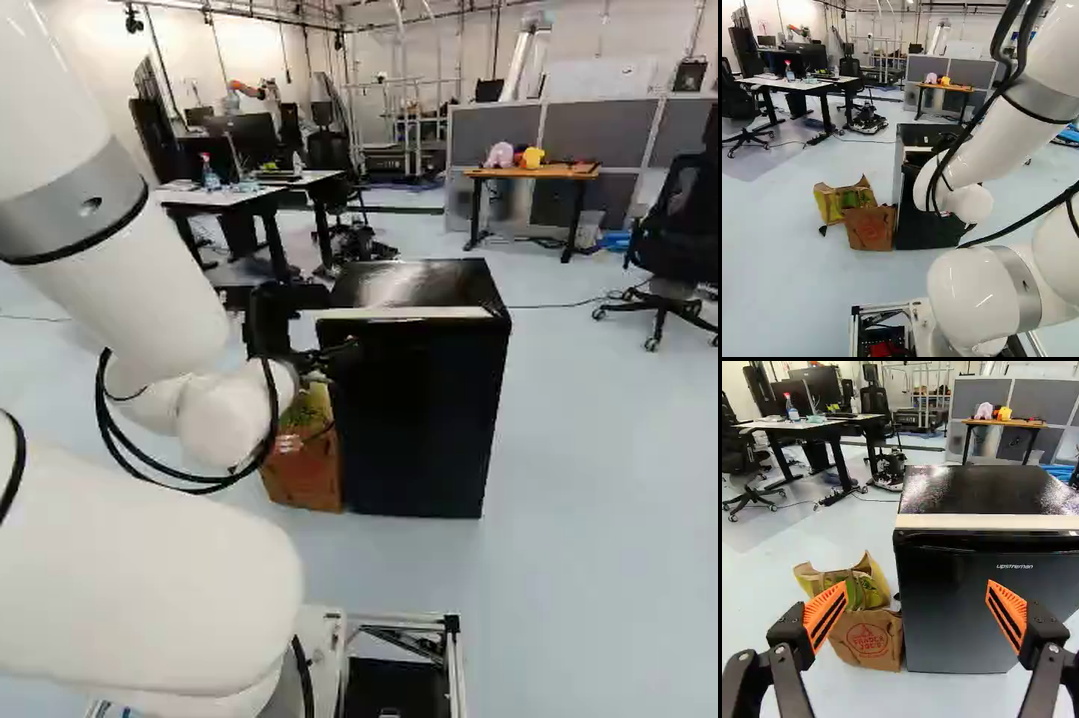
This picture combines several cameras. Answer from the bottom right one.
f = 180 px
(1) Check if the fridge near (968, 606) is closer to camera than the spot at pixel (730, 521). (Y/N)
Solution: Y
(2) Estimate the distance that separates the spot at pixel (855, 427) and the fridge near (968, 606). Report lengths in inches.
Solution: approx. 79.4 inches
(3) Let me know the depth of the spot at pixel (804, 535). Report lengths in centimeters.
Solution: approx. 171.0 centimeters
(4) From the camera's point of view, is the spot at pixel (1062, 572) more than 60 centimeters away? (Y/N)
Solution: N
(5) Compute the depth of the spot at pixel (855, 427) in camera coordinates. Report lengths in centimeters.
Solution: approx. 185.2 centimeters
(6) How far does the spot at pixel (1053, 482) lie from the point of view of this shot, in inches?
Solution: approx. 17.9 inches
